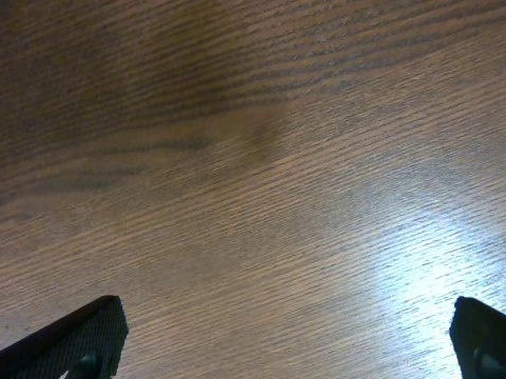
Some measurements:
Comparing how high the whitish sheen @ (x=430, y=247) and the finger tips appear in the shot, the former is higher.
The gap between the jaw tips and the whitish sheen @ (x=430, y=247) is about 4.6 inches.
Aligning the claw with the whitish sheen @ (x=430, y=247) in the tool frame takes 3.0 inches to the right and 1.3 inches down.
